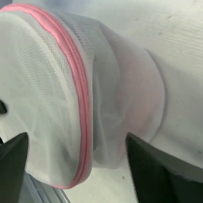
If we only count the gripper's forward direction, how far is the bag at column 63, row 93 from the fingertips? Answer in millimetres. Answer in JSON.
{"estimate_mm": 9}
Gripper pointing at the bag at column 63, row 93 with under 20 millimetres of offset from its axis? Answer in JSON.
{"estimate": false}
